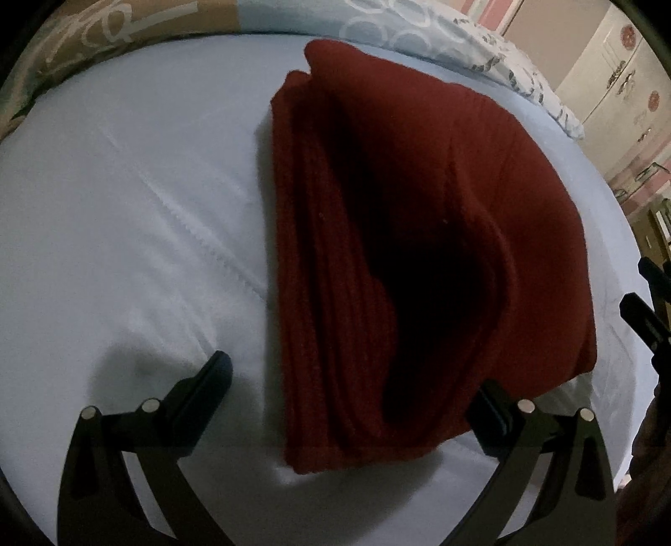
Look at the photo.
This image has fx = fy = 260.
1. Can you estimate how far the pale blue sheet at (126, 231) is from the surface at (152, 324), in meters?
Just about 0.063 meters.
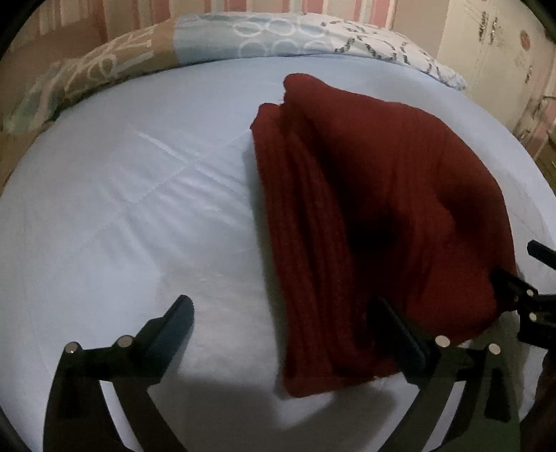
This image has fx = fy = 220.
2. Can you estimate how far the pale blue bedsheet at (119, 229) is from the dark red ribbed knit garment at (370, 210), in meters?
Just about 0.194 meters.
